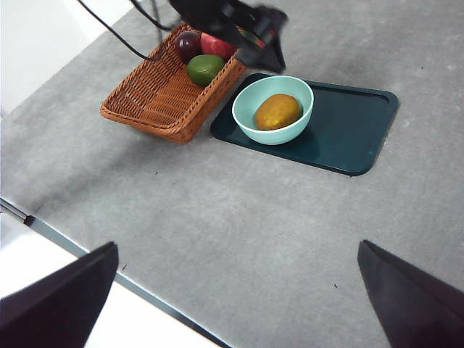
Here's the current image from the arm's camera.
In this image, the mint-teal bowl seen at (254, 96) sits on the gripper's right.
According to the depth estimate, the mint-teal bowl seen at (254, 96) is twenty inches from the camera.
